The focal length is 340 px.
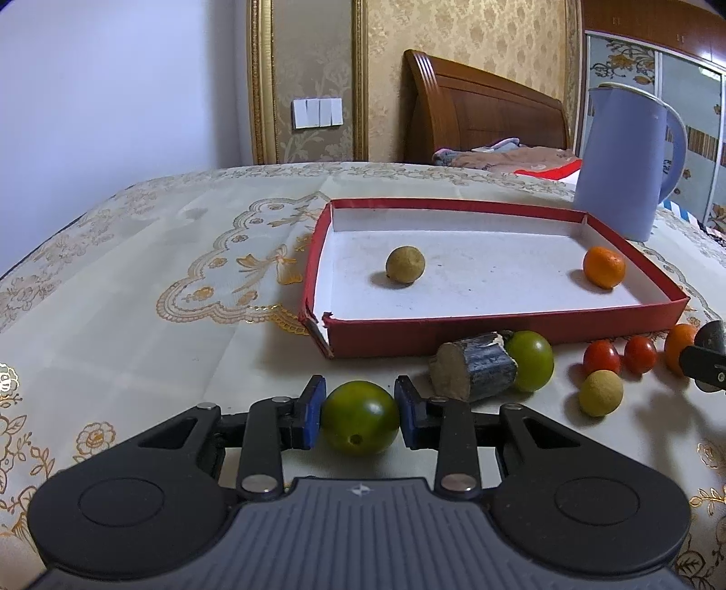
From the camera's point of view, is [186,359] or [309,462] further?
[186,359]

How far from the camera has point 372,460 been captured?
14.3 cm

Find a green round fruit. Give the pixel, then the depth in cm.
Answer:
(361, 427), 12.3 cm

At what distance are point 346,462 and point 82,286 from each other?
31.7 centimetres

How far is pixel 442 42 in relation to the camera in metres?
1.117

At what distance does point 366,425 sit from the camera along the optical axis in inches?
4.86

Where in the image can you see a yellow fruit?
(600, 393)

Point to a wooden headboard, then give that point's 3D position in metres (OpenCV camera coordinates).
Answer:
[481, 114], at (0.561, -0.863, 1.316)

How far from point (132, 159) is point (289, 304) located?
31.64 inches

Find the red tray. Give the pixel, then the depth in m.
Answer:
(497,324), 0.180 m

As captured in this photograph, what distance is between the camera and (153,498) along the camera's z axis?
0.159 ft

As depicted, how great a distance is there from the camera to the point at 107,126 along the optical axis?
601 millimetres

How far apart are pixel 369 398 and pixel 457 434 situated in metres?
0.052

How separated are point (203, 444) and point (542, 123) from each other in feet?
7.775

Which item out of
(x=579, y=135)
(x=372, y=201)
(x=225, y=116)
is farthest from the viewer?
(x=579, y=135)

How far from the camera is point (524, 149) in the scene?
139.6 centimetres

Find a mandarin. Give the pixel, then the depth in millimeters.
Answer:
[604,267], 251 millimeters

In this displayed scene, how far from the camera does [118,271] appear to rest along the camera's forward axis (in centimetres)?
29.0

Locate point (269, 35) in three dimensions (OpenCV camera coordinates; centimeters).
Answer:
(-24.1, -71.9, 68.3)

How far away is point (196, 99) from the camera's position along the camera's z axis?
738 mm

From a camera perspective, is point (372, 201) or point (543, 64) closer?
point (372, 201)

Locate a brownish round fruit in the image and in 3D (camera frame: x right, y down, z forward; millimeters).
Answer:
[405,266], at (35, -27, 254)

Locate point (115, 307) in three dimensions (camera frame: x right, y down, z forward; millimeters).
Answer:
(-209, 4, 237)
